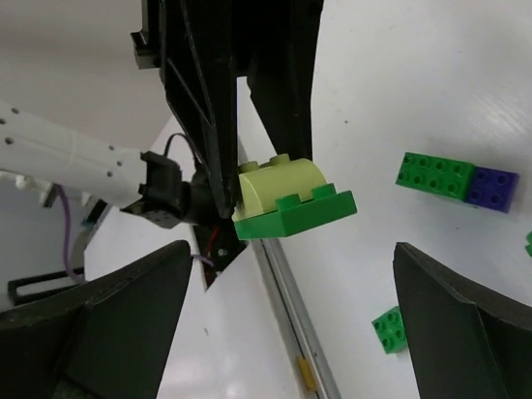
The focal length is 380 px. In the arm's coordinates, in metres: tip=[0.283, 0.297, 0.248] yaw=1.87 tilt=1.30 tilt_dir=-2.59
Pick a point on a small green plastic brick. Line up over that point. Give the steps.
Small green plastic brick: at (442, 176)
Where the gripper would land: (290, 249)
Gap right in the image ≈ -0.011 m, ignoring height (the point only appears right of the landing spot because of the viewpoint)
Gap up in the image ≈ 0.091 m
Image right, in the arm's axes = (cos(yaw), sin(yaw)) = (cos(1.87), sin(1.87)) = (-0.295, 0.956)
Image up, in the arm's axes = (-sin(yaw), cos(yaw)) = (-0.956, -0.295)
Move = gap right × image right + gap up × image up = -0.011 × (-0.295, 0.956) + 0.091 × (-0.956, -0.295) = (-0.084, -0.037) m
Goal = tip + move = (0.283, 0.297) + (-0.084, -0.037) = (0.199, 0.260) m
Length of the move = √((-0.084)² + (-0.037)²) = 0.092 m
Lined up already (within 0.02 m)? 0.092 ≥ 0.02, so no
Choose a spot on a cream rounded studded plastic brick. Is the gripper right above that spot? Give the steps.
Cream rounded studded plastic brick: at (282, 176)
Where the gripper would land: (290, 249)
Gap right in the image ≈ -0.002 m
Gap up in the image ≈ 0.030 m
Image right, in the arm's axes = (cos(yaw), sin(yaw)) = (cos(1.87), sin(1.87)) = (-0.295, 0.956)
Image up, in the arm's axes = (-sin(yaw), cos(yaw)) = (-0.956, -0.295)
Move = gap right × image right + gap up × image up = -0.002 × (-0.295, 0.956) + 0.030 × (-0.956, -0.295) = (-0.028, -0.011) m
Goal = tip + move = (0.283, 0.297) + (-0.028, -0.011) = (0.255, 0.286) m
Length of the move = √((-0.028)² + (-0.011)²) = 0.030 m
Lined up (within 0.02 m)? 0.030 ≥ 0.02, so no
